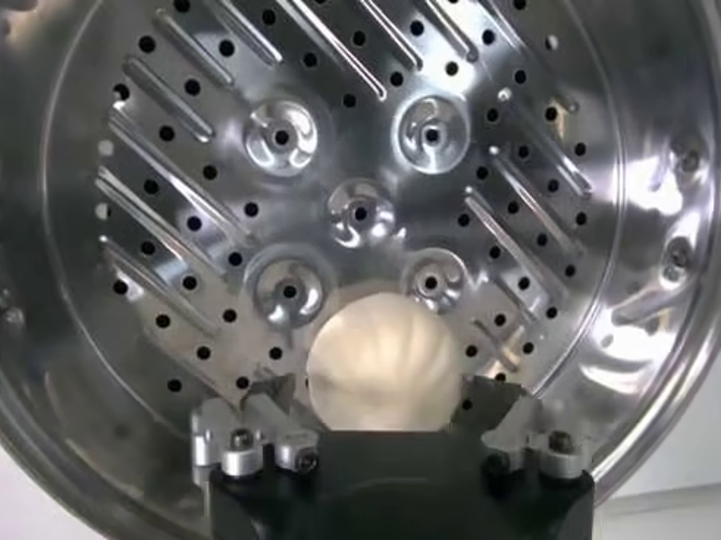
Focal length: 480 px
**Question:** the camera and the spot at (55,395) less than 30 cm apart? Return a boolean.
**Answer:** true

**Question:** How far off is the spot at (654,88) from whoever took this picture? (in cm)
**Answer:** about 21.4 cm

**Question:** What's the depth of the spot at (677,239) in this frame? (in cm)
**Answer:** about 21.7 cm

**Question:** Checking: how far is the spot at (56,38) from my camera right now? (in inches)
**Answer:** about 7.1 in

